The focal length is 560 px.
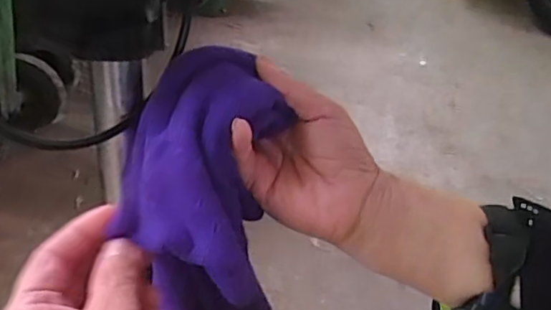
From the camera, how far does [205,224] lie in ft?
0.99

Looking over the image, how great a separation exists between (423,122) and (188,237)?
1.54 m

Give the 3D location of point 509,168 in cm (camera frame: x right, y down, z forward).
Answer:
(68.9, 4.0, 159.9)

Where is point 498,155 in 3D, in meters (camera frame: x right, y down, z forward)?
(0.670, 0.002, 1.635)

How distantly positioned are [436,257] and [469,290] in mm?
28

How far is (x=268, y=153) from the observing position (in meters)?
0.36

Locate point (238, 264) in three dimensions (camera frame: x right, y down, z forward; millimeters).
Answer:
(-19, 58, 315)

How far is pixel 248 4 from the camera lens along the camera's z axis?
2.65 meters

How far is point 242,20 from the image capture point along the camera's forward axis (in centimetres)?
246.8

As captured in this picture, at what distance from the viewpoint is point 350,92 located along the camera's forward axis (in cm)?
184.2

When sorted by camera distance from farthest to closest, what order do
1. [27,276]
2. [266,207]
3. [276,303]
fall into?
1. [276,303]
2. [266,207]
3. [27,276]

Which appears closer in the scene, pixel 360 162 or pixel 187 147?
pixel 187 147

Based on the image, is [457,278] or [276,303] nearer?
[457,278]

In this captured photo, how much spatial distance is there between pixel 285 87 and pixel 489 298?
17.4cm

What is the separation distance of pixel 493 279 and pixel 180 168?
0.650 feet

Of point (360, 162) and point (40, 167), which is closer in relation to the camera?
point (360, 162)

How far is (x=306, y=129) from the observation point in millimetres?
352

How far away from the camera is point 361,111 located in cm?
174.4

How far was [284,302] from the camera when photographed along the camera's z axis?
1.04 m

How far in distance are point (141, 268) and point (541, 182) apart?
153.4cm

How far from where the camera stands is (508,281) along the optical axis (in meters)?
0.34

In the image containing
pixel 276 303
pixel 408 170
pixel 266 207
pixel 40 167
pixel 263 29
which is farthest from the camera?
pixel 263 29

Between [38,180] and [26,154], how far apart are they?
83mm
